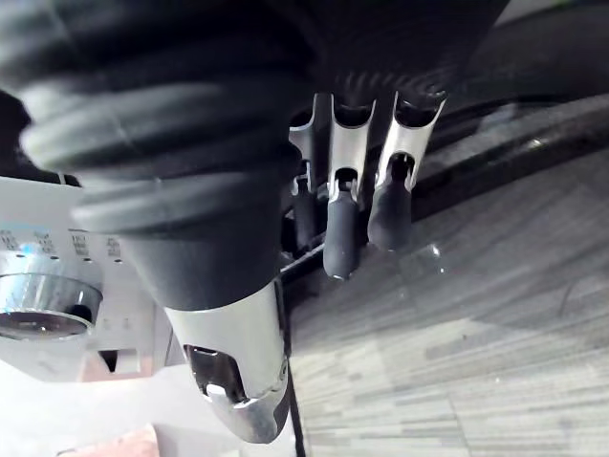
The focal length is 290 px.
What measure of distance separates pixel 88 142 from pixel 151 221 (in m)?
0.014

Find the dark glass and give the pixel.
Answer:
(533,84)

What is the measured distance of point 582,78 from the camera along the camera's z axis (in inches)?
4.72

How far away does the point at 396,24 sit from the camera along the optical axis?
5.7cm

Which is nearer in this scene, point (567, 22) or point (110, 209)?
point (110, 209)

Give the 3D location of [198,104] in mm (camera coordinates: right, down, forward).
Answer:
(-15, -18, 42)

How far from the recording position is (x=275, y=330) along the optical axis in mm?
71

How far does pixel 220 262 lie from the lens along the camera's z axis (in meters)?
0.052

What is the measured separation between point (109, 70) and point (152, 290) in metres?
0.040

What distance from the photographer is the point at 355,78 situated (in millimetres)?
71

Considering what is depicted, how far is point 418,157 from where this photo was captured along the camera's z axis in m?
0.118

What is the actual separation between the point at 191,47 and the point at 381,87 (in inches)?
2.11

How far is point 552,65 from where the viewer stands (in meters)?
0.114

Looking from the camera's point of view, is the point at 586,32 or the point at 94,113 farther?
the point at 586,32

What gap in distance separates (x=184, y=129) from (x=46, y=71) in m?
0.019

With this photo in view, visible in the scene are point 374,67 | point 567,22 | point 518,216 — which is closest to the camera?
point 374,67

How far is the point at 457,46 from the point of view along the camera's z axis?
0.065 m

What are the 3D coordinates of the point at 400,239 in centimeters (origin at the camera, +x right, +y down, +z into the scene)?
(4.1, 0.5, 12.6)
